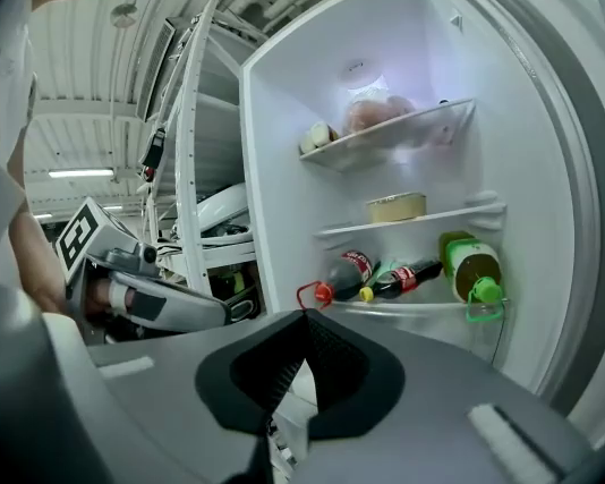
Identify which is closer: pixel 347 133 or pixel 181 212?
pixel 181 212

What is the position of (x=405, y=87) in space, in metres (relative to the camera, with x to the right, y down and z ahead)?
(0.316, -0.472, 0.357)

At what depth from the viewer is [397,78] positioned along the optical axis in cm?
32.6

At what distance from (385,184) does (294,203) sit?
36.3 centimetres

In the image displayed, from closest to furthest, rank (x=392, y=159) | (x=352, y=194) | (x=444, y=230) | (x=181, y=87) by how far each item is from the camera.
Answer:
(x=181, y=87)
(x=444, y=230)
(x=392, y=159)
(x=352, y=194)

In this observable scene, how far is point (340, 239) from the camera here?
0.533 metres

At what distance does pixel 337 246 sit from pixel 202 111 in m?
0.568

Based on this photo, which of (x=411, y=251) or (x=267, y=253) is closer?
(x=267, y=253)

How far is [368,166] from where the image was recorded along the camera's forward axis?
55.5 centimetres

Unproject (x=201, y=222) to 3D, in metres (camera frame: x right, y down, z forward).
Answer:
(-0.322, -0.057, 0.499)

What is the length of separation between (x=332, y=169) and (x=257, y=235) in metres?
0.367

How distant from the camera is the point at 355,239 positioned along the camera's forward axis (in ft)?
2.041

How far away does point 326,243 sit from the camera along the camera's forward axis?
47.1cm

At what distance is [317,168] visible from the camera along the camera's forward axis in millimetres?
469

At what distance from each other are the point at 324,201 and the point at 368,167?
0.794 feet

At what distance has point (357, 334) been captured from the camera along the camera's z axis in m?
0.077

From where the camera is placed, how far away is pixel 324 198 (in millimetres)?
486

